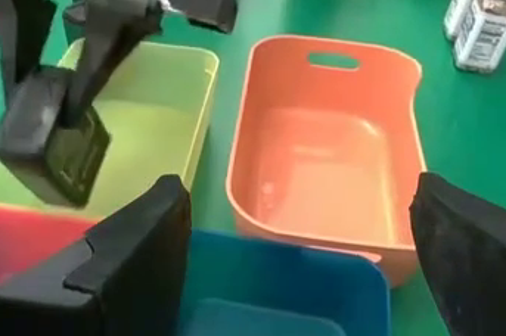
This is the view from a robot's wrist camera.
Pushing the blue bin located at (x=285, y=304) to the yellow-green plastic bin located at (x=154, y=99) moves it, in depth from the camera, farther
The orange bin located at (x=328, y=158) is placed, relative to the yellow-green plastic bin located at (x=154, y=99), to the right in this shot.
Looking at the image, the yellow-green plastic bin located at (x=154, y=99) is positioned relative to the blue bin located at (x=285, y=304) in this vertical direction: up.
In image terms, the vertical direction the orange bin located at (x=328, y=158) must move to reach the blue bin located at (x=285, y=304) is down.
